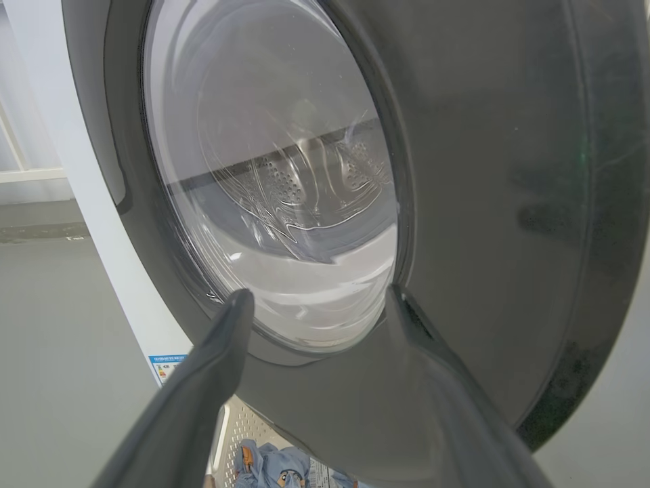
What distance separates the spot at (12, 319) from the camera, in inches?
I'd estimate 32.8 inches.
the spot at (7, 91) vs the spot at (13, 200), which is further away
I'd go with the spot at (13, 200).
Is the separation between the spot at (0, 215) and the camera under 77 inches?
yes
